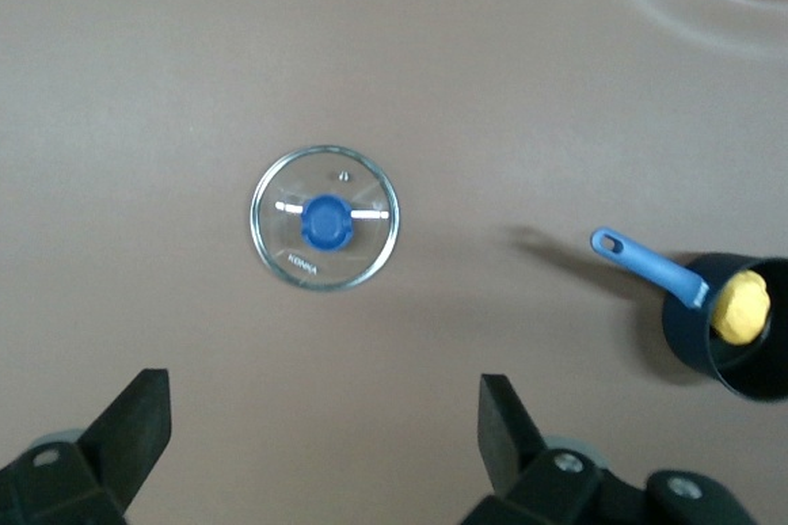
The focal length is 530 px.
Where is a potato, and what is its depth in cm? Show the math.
Pixel: (741, 305)
Endpoints: (731, 343), (754, 272)
Size in the image = √((754 - 731)² + (343 - 272)²) = 75 px
Real size ≈ 9.2 cm
Distance from the camera = focal length × real size / size in the image = 530 × 9.2 / 75 = 65.0 cm
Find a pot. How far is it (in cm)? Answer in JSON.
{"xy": [735, 349], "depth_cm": 67.2}
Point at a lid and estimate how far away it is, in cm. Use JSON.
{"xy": [323, 217], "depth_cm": 57.2}
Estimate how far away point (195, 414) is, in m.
0.614
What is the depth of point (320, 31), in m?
0.617
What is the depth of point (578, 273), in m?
0.661
